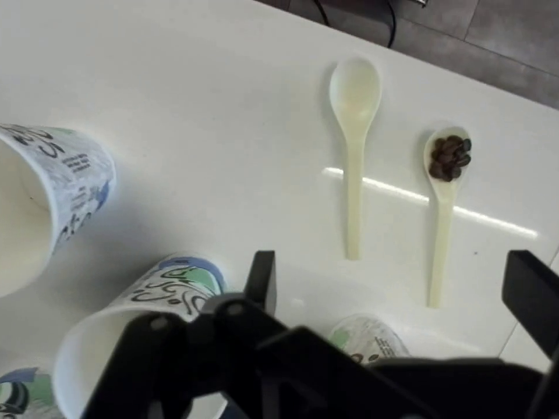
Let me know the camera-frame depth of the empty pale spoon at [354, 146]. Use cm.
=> roughly 29.9 centimetres
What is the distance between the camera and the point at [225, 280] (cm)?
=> roughly 33.3 centimetres
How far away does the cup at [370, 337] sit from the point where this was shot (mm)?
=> roughly 302 millimetres
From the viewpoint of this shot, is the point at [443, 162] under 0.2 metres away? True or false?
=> false
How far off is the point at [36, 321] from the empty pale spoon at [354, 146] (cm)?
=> roughly 27.6 centimetres
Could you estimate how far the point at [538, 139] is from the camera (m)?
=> roughly 0.305 metres
